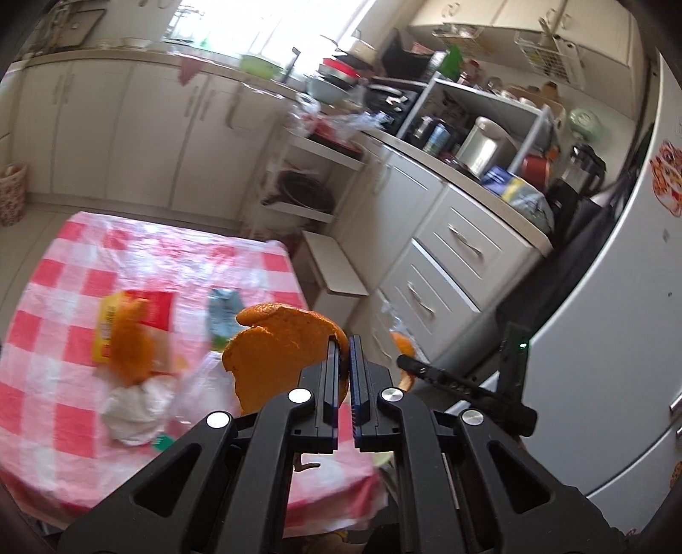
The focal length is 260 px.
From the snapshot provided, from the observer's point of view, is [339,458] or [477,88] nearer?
[339,458]

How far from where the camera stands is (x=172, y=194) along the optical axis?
100.5 cm

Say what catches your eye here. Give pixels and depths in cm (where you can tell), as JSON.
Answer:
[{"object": "bright window", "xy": [273, 25]}, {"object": "white fridge", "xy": [617, 323]}, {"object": "back worktop", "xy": [127, 58]}, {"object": "counter", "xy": [224, 72], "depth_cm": 74.1}]

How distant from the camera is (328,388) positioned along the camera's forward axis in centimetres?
8.5

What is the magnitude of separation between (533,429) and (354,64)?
1705 mm

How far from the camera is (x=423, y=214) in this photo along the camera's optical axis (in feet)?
2.63

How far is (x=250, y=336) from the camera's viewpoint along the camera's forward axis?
0.436 feet

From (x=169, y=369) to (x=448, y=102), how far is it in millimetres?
1546

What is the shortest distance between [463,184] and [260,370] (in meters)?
0.76

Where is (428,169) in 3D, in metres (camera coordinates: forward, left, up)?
(0.799, -0.299, 0.359)

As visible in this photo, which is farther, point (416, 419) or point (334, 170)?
point (334, 170)

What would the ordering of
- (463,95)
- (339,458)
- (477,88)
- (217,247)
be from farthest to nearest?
(463,95)
(477,88)
(217,247)
(339,458)

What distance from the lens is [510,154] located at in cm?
79.7

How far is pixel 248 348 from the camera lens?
0.437 feet

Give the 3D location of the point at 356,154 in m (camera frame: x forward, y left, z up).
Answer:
(1.028, -0.072, 0.518)

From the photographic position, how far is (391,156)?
943mm

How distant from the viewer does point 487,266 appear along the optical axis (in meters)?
0.61

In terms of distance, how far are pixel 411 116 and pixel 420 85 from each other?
0.662 feet
